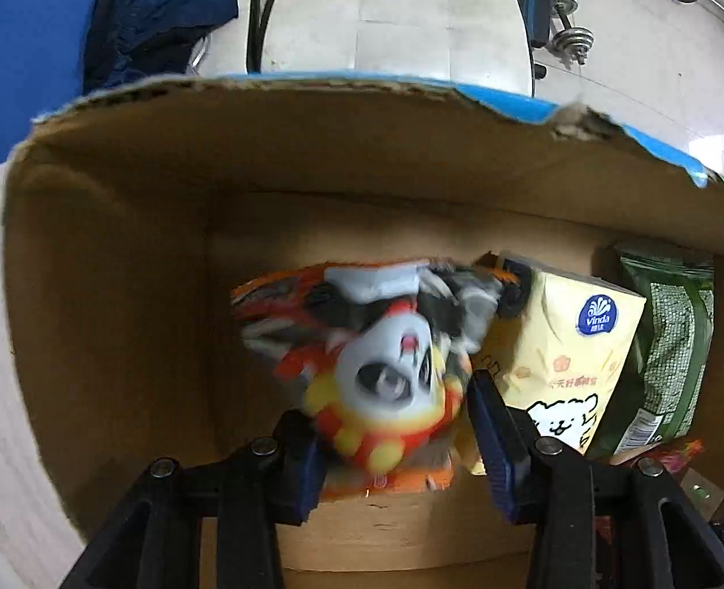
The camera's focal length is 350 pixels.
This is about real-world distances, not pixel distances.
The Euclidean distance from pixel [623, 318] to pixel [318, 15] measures 56.5 centimetres.
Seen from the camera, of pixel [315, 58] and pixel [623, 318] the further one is pixel [315, 58].
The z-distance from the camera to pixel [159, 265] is 11.6 centimetres.
